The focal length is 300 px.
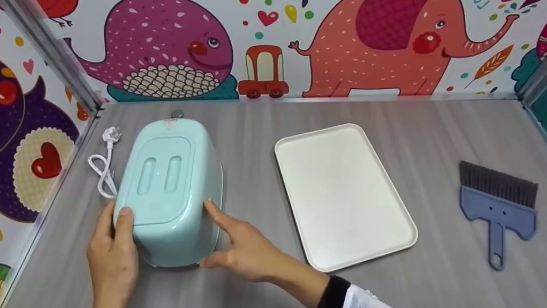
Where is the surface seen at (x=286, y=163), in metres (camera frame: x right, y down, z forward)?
(0.029, 0.020, 0.674)

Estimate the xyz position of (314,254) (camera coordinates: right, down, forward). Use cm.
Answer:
(7.5, 18.2, 56.4)

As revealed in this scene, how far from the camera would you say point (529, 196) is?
1.989 feet

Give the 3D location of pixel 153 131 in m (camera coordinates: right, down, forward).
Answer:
(-0.210, -0.041, 0.539)

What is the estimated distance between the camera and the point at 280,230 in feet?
1.977

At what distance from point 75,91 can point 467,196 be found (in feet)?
3.172

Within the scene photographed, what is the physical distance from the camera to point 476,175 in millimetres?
640

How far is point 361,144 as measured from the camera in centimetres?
69.0

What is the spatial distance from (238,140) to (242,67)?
0.187m

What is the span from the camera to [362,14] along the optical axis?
2.052ft

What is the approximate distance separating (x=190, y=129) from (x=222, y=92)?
1.022 feet

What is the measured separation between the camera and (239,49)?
708mm

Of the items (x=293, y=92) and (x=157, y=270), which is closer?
(x=157, y=270)

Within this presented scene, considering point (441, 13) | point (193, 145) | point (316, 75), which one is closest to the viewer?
point (193, 145)

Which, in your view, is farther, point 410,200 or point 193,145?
point 410,200

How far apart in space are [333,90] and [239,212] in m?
0.414

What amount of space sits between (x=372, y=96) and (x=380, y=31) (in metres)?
0.199

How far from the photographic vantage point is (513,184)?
621 mm

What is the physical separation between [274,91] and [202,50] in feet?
0.706

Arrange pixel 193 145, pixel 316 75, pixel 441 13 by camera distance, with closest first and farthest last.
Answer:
pixel 193 145 < pixel 441 13 < pixel 316 75

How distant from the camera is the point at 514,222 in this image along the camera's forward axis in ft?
1.911

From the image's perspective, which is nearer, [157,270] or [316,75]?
[157,270]

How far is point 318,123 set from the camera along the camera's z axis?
0.752 m
